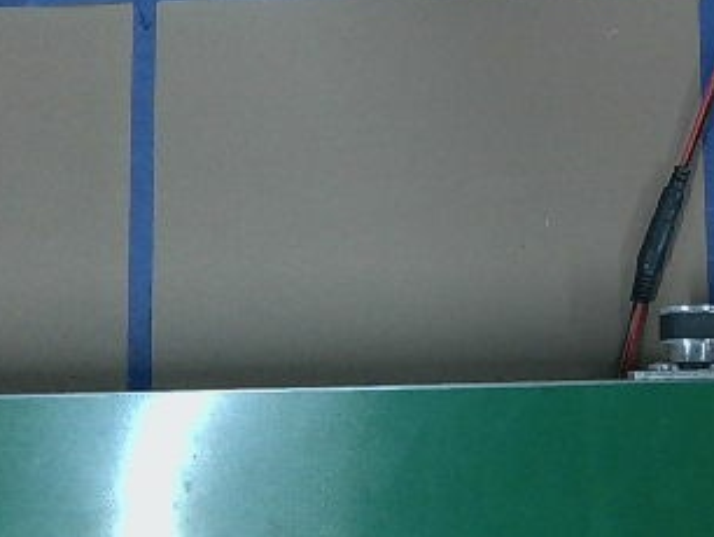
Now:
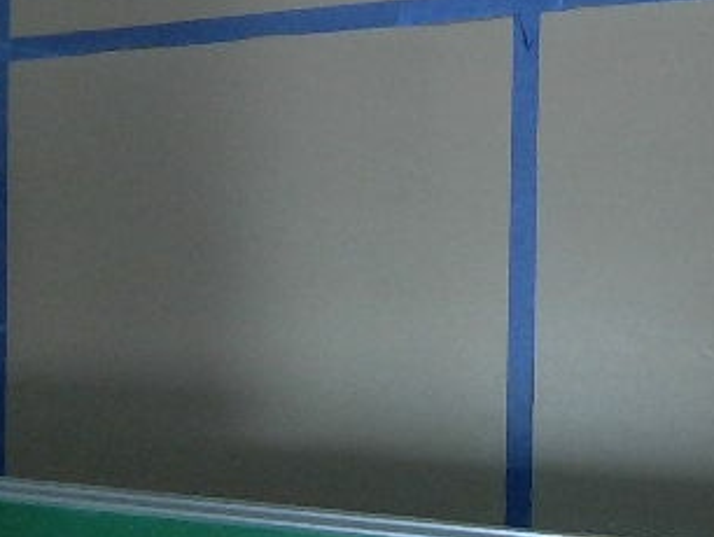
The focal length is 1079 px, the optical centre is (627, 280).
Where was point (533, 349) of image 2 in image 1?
[151, 270]
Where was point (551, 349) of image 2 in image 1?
[167, 269]
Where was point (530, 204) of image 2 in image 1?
[148, 153]
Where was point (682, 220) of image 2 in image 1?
[277, 164]
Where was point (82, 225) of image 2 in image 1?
out of view
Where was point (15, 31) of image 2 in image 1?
out of view
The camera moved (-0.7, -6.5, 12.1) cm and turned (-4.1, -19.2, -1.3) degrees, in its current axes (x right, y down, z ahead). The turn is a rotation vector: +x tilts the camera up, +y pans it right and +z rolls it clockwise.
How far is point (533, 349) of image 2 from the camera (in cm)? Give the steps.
Match in image 1: (151, 270)
Lens distortion: small
With the camera's turn undone = (151, 270) rotated by (4.1, 19.2, 1.3) degrees = (540, 190)
Parallax in y = 190 - 349 = -159 px
Pixels from centre = 190 - 280 = -90 px
Depth = (focal length × move down - pixels from centre × move ahead) / parallax = (1079 × (-6.5) - (-90) × 12.1) / (-159) = (-7013.5 - (-1089)) / (-159) = -5924.5 / (-159) = 37.3 cm
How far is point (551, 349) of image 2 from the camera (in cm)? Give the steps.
Match in image 1: (167, 269)
Lens distortion: small
With the camera's turn undone = (167, 269) rotated by (4.1, 19.2, 1.3) degrees = (554, 189)
Parallax in y = 189 - 349 = -160 px
Pixels from centre = 189 - 280 = -91 px
Depth = (focal length × move down - pixels from centre × move ahead) / parallax = (1079 × (-6.5) - (-91) × 12.1) / (-160) = (-7013.5 - (-1101.1)) / (-160) = -5912.4 / (-160) = 37.0 cm
